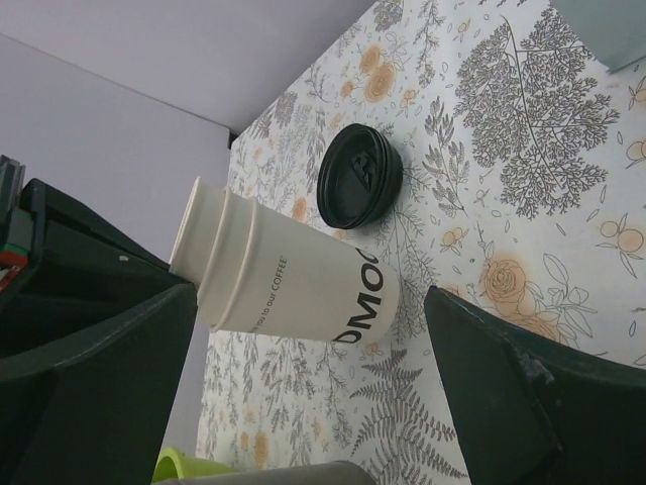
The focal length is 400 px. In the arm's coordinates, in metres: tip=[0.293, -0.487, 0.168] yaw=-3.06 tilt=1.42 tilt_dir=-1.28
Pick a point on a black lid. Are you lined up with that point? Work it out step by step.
Black lid: pixel (359, 176)
Spot straight below the gripper: (513, 341)
Offset right in the picture ≈ -0.095 m
Offset up in the picture ≈ 0.156 m
Picture right, in the arm's axes = (cos(yaw), sin(yaw)) = (cos(-3.06), sin(-3.06)) = (-0.997, -0.082)
Picture up, in the arm's axes = (-sin(yaw), cos(yaw)) = (0.082, -0.997)
Move = offset right × picture right + offset up × picture up = -0.095 × (-0.997, -0.082) + 0.156 × (0.082, -0.997) = (0.108, -0.148) m
Goal = tip + move = (0.293, -0.487) + (0.108, -0.148) = (0.401, -0.635) m
Distance to move = √(0.108² + (-0.148)²) = 0.183 m
Lined up (within 0.02 m)? 0.183 ≥ 0.02, so no
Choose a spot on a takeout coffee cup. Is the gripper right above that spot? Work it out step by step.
Takeout coffee cup: pixel (270, 277)
Spot straight below the gripper: (513, 341)
Offset right in the picture ≈ -0.065 m
Offset up in the picture ≈ 0.030 m
Picture right, in the arm's axes = (cos(yaw), sin(yaw)) = (cos(-3.06), sin(-3.06)) = (-0.997, -0.082)
Picture up, in the arm's axes = (-sin(yaw), cos(yaw)) = (0.082, -0.997)
Move = offset right × picture right + offset up × picture up = -0.065 × (-0.997, -0.082) + 0.030 × (0.082, -0.997) = (0.067, -0.025) m
Goal = tip + move = (0.293, -0.487) + (0.067, -0.025) = (0.360, -0.512) m
Distance to move = √(0.067² + (-0.025)²) = 0.072 m
Lined up (within 0.02 m)? 0.072 ≥ 0.02, so no
